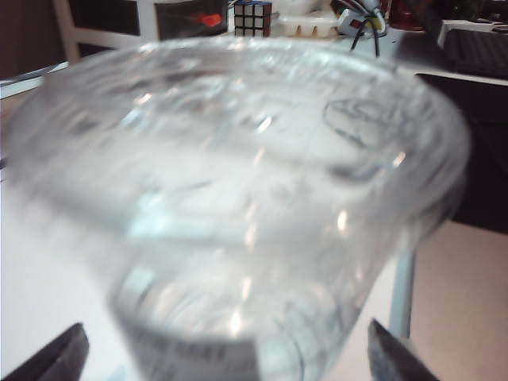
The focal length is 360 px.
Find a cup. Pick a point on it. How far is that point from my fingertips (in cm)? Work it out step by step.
Where the fingertips would meet: at (225, 335), depth ≈ 9.5 cm
Cup: at (239, 206), depth ≈ 25.3 cm
Ahead = object depth - fingertip depth = 25.3 - 9.5 = 15.8 cm
Right of the fingertips ≈ -0.6 cm
Down from the fingertips ≈ -2.7 cm
Distance = √(ahead² + right² + down²) = √(15.8² + (-0.6)² + (-2.7)²) = 16.0 cm
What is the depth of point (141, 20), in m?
0.369
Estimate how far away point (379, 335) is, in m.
0.089
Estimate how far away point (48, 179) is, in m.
0.272
